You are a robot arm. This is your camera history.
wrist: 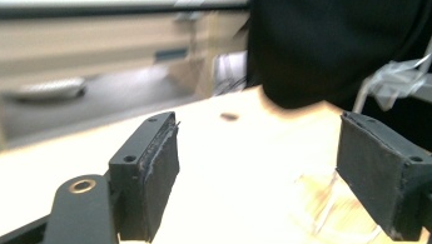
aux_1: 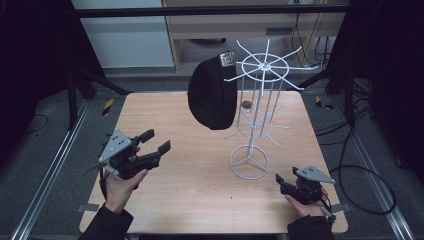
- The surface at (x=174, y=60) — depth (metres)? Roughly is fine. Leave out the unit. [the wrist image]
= 1.6
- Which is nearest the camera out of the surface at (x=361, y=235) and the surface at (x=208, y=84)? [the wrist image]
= surface at (x=361, y=235)
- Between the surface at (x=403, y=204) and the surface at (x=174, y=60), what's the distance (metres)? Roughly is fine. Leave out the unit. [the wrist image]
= 1.7
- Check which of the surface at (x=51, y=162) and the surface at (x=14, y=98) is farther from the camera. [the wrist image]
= surface at (x=14, y=98)
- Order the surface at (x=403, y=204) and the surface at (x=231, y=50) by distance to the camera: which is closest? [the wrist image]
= surface at (x=403, y=204)
